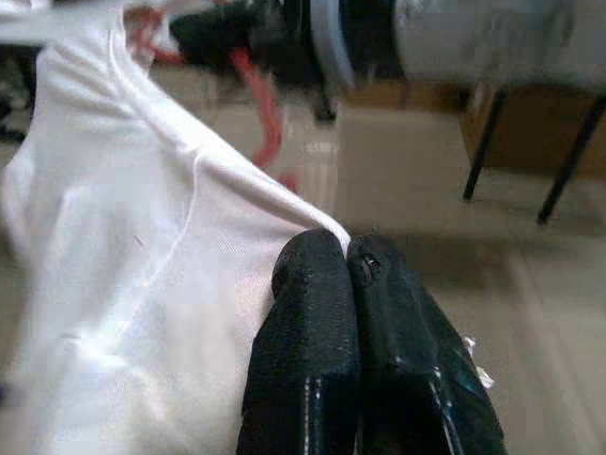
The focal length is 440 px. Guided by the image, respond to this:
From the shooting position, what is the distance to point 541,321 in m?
1.005

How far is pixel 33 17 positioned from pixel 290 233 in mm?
611

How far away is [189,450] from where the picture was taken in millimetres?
84

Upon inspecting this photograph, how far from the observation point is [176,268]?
0.114 metres

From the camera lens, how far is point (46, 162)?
7.68 inches

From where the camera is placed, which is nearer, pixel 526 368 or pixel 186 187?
pixel 186 187

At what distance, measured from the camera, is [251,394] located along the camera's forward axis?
0.199 feet

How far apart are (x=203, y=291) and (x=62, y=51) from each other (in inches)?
7.28

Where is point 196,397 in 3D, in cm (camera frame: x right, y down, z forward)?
(-2.2, 3.6, 9.0)

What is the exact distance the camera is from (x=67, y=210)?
162mm

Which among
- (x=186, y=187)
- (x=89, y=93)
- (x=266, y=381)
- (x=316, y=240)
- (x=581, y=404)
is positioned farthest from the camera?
(x=581, y=404)

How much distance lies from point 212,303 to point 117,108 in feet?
0.396

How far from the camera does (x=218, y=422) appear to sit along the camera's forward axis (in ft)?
0.283

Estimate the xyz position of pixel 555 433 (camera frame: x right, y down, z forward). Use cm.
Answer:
(51.2, 41.7, 86.6)

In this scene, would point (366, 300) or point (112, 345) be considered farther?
point (112, 345)

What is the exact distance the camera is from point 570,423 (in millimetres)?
878

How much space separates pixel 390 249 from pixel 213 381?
47mm

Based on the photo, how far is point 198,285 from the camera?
109 millimetres

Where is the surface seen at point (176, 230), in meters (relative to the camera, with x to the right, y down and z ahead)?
(-0.036, 0.001, 0.122)

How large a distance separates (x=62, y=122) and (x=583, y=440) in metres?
1.064

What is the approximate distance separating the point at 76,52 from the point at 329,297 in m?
0.215

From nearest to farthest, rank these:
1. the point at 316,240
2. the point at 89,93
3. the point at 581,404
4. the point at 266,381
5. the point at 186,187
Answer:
the point at 266,381 → the point at 316,240 → the point at 186,187 → the point at 89,93 → the point at 581,404

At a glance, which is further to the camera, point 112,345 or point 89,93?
point 89,93
